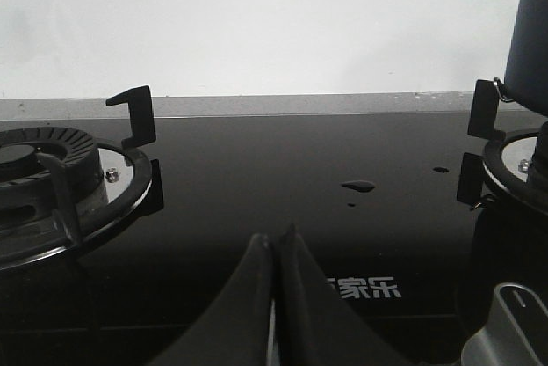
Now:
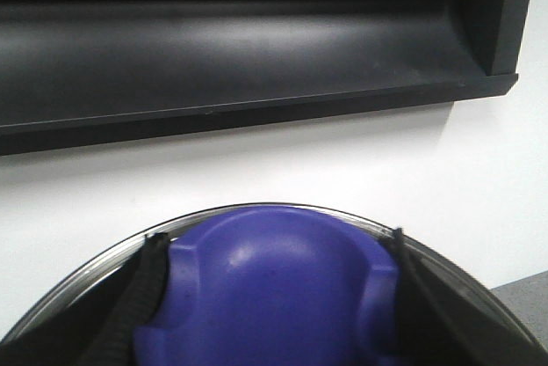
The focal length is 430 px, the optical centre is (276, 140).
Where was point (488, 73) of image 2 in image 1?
out of view
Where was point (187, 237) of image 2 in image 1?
on the gripper
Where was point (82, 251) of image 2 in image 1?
out of view
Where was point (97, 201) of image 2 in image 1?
out of view
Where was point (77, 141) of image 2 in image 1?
out of view
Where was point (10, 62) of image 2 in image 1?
out of view
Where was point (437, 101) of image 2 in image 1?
out of view
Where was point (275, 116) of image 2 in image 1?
out of view
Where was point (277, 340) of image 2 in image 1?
out of view
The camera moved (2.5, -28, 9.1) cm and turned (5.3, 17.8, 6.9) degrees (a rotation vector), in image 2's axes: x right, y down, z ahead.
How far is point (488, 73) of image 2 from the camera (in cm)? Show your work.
Match in image 1: out of view, so can't triangulate
Depth by eye: about 42.6 cm
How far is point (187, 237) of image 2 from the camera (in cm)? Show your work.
Match in image 1: it moves with the camera, so can't triangulate
Depth by eye: about 9.8 cm
